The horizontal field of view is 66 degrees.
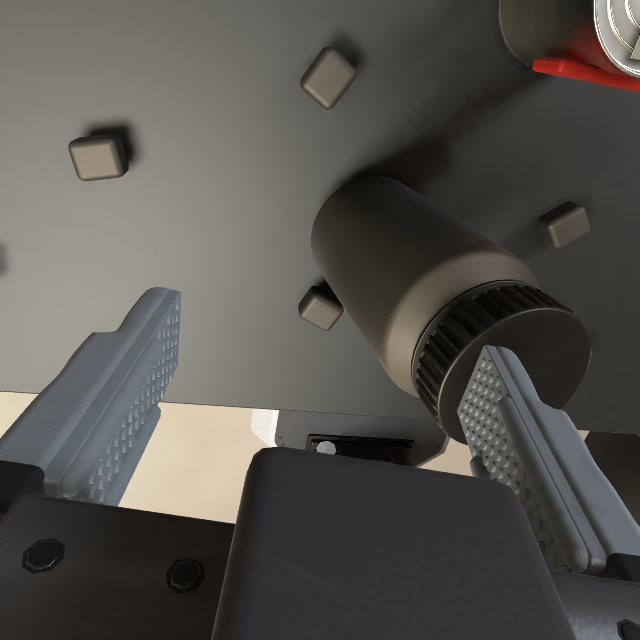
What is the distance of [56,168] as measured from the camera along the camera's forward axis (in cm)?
28.2

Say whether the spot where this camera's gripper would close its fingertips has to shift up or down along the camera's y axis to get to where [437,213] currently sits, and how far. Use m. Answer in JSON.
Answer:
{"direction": "up", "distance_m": 0.062}

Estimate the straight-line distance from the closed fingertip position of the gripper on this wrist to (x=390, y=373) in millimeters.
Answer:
62

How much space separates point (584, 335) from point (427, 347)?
0.057m

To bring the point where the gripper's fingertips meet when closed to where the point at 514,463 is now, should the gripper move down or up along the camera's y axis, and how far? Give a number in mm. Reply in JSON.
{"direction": "down", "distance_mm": 25}

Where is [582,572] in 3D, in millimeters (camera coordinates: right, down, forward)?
(49, 47, 91)

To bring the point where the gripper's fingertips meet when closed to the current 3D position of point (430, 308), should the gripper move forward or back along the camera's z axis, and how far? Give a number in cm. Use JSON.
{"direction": "forward", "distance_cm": 3.2}

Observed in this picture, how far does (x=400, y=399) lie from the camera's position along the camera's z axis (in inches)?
15.47

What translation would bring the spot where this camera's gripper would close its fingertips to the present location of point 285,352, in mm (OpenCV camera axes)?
(-28, 13, 202)

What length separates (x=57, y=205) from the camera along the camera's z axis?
0.292 metres

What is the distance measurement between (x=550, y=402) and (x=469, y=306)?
0.184 feet

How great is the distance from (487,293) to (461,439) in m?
0.058

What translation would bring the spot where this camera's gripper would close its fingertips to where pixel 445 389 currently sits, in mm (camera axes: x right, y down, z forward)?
(42, 14, 15)

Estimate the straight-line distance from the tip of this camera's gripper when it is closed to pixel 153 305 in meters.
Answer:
0.056

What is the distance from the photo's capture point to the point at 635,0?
193mm

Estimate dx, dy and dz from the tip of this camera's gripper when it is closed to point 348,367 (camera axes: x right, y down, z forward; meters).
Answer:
(0.019, 0.025, 0.214)

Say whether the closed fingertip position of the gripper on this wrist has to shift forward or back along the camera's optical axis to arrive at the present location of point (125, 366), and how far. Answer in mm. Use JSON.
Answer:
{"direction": "back", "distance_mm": 46}

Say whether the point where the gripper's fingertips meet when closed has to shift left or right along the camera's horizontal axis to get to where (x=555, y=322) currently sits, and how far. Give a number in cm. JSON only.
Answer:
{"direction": "right", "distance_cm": 8.0}

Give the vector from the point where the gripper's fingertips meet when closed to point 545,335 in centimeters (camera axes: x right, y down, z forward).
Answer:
(7.8, -0.6, 1.6)

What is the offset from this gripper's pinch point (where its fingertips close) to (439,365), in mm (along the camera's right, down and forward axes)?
(40, 5, 15)
